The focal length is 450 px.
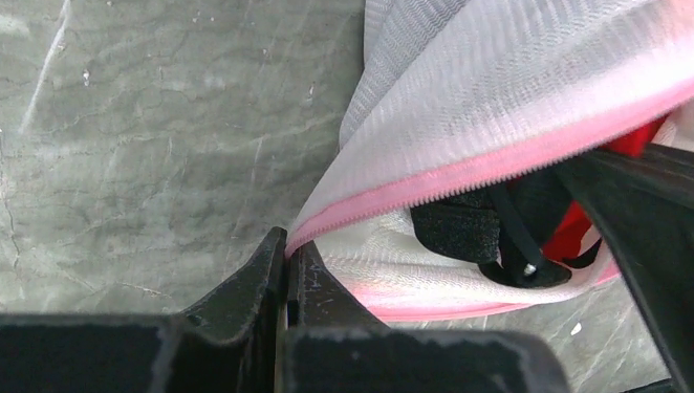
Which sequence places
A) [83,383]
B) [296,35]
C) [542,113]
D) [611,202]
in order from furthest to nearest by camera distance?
[296,35] > [611,202] > [542,113] > [83,383]

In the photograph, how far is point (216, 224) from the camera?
16.8 cm

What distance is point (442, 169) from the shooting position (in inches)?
4.02

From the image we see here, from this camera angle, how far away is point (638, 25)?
0.330 feet

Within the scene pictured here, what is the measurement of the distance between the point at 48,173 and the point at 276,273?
0.088 meters

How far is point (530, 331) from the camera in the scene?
0.293 m

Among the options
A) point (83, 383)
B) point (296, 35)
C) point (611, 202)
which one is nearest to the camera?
point (83, 383)

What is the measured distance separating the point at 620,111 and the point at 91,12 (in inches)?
5.56

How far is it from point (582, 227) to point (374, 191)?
0.301ft

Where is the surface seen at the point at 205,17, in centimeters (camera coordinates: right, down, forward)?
(-4.6, -5.8, 14.2)

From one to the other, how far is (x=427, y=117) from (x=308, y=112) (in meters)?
0.074

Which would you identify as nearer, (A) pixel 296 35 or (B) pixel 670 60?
(B) pixel 670 60

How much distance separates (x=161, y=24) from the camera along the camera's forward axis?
0.447 feet

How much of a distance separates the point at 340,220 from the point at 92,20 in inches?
3.76

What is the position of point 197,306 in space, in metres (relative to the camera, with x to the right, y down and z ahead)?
(-0.028, 0.021, 0.084)

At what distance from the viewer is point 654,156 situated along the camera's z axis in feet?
0.422

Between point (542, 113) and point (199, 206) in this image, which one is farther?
point (199, 206)

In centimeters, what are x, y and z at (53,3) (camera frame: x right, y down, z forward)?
(-8.4, -5.5, 12.1)

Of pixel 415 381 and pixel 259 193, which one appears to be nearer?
pixel 415 381

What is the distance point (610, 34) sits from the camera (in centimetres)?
10.1

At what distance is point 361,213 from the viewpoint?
10.8cm

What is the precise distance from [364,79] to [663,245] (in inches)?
4.15

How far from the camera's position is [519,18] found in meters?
0.105
